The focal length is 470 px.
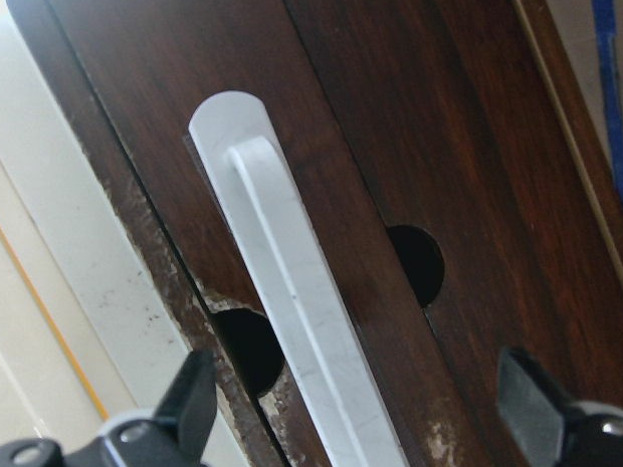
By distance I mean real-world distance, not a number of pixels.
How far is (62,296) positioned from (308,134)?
114 mm

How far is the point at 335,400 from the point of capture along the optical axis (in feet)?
0.52

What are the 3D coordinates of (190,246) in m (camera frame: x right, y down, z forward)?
(-0.046, 0.005, 0.181)

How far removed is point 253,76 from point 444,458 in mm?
182

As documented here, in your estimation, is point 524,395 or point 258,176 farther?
point 258,176

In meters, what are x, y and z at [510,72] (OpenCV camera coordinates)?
(0.089, -0.072, 0.207)

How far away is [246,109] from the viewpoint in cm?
17.8

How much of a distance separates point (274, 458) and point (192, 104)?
0.14m

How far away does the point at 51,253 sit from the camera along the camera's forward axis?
0.18m

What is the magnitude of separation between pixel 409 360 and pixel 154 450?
13.3 cm

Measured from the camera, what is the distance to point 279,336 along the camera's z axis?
0.598 ft

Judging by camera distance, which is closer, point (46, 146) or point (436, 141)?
point (46, 146)

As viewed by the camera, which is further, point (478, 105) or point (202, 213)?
point (478, 105)

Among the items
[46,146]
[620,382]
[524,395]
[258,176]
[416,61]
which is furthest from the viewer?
[620,382]

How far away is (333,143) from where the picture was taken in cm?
19.2

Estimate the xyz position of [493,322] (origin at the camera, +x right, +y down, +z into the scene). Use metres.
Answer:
(0.083, 0.041, 0.211)

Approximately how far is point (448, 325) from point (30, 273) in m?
0.17

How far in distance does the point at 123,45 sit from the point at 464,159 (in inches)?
5.69

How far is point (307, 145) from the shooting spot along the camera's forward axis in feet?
0.62

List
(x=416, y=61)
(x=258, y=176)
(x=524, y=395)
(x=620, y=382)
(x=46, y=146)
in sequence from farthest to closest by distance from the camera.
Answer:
(x=620, y=382)
(x=416, y=61)
(x=46, y=146)
(x=258, y=176)
(x=524, y=395)

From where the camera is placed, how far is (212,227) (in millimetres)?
182

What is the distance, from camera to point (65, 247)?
7.09 inches

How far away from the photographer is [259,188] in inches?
5.91
